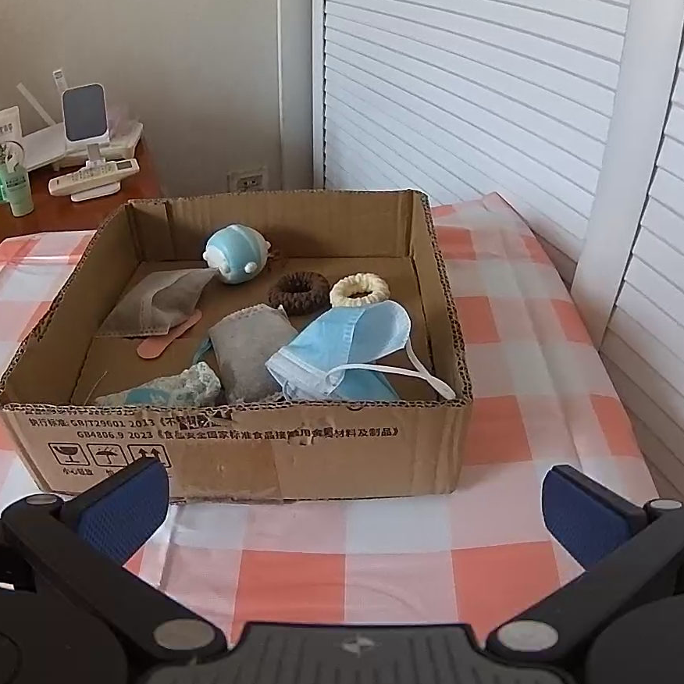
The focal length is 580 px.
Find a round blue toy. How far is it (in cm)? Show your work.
Location: (236, 249)
Edge pixels: (216, 232), (257, 273)
Apparent size = sqrt((257 - 216)**2 + (273 - 232)**2) = 58 px
Physical size ~ 4.6 cm
Depth = focal length * physical size / apparent size = 580 * 4.6 / 58 = 46.0 cm
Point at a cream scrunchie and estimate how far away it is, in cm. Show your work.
Location: (366, 284)
Edge pixels: (331, 290), (388, 290)
Apparent size = 388 - 331 = 57 px
Physical size ~ 4.3 cm
Depth = focal length * physical size / apparent size = 580 * 4.3 / 57 = 43.8 cm
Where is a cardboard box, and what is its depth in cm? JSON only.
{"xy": [270, 450], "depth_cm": 28.6}
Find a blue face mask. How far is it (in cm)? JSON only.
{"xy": [327, 361], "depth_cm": 30.1}
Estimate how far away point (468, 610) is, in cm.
26.6
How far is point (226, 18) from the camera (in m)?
0.928
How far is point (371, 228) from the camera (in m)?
0.487
